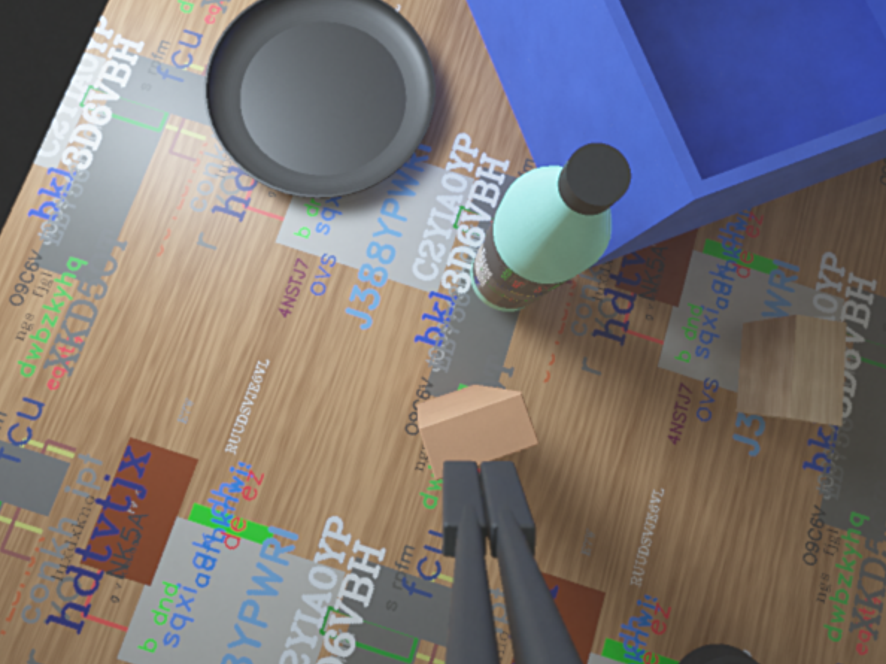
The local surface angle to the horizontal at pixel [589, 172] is 0 degrees.
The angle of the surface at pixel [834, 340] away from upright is 90 degrees.
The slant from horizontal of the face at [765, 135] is 0 degrees.
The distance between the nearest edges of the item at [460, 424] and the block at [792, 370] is 225 millimetres.
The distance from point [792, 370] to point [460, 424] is 296 millimetres.
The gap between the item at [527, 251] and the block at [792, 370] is 185 millimetres.
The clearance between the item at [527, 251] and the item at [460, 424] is 70 millimetres.
